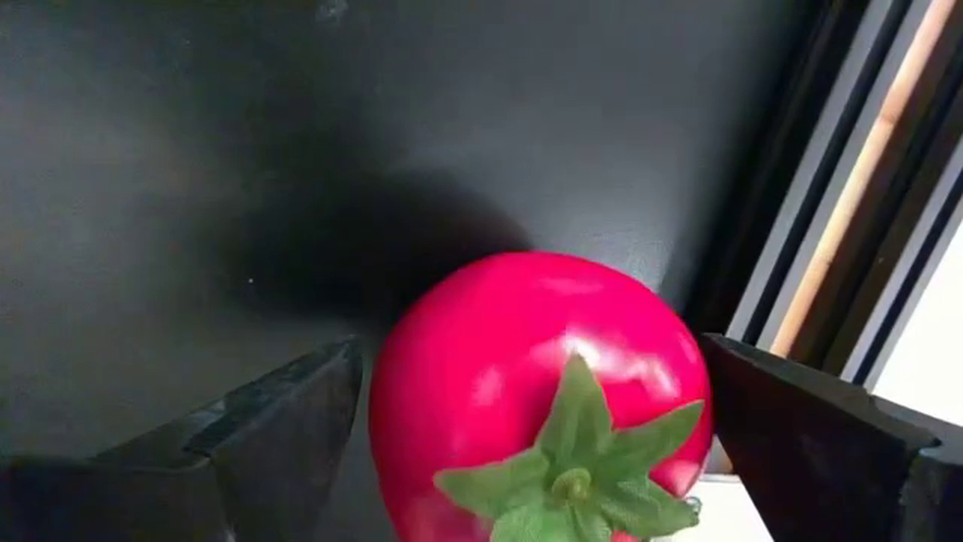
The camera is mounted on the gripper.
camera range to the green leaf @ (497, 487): 0.07 meters
